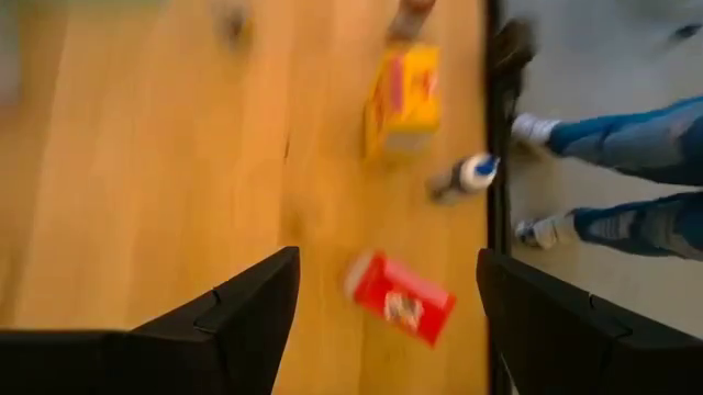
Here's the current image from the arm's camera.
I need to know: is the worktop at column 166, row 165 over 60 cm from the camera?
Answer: no
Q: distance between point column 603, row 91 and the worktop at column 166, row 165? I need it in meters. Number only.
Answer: 1.677
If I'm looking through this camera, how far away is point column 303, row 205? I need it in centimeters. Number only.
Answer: 38.4
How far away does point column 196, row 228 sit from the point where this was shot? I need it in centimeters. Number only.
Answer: 36.5
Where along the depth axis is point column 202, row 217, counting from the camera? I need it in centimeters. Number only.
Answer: 36.7
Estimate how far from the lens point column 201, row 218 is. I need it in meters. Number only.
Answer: 0.367
